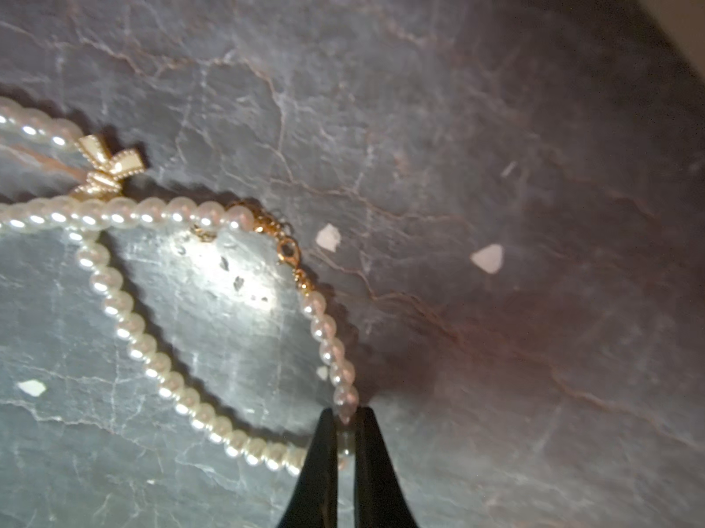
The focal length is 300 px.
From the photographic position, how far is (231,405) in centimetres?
10.5

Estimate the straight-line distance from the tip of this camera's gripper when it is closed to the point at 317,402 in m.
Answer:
0.014

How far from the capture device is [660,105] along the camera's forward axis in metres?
0.079

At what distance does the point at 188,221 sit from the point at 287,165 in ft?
0.104

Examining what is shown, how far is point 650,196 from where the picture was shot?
8.6cm

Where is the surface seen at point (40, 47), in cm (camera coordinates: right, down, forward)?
(-8.0, -5.2, 7.3)

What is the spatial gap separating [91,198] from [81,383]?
64 millimetres

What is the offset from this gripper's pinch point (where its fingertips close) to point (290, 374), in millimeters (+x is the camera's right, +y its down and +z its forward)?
(-20, -14, 5)

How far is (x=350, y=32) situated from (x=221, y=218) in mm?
57

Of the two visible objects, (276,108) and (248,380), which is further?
(248,380)

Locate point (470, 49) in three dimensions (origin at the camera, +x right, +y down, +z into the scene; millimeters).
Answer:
(30, -51, 75)

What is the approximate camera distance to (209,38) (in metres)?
0.073

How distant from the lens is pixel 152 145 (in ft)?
0.262

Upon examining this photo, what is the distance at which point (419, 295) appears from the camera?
9.4 cm

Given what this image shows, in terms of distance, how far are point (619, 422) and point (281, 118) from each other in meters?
0.147

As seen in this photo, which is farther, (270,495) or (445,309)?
(270,495)

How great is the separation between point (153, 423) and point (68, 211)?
0.073m

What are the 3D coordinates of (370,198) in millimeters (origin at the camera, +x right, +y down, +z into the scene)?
(5, -18, 85)

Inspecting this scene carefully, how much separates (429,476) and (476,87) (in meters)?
0.124

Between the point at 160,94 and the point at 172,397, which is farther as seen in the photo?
the point at 172,397

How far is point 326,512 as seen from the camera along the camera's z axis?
0.207 ft

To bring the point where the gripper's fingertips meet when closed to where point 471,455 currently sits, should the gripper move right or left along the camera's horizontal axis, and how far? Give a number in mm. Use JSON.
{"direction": "right", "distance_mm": 45}

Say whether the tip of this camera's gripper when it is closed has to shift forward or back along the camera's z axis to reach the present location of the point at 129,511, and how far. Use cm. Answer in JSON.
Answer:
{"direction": "forward", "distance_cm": 2.3}

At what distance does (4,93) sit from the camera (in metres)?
0.076

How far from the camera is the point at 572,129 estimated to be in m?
0.080
